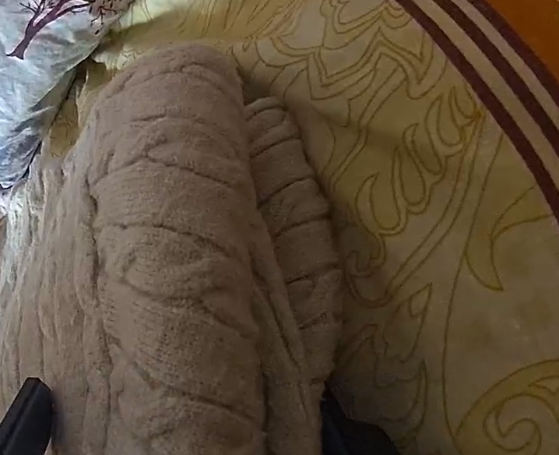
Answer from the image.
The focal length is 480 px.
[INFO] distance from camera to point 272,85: 12.3cm
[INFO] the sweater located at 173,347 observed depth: 7.9cm
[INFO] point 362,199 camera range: 10.7cm
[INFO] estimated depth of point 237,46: 13.8cm
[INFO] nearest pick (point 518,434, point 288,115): point 518,434
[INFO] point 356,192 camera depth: 10.7cm
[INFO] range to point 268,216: 10.7cm
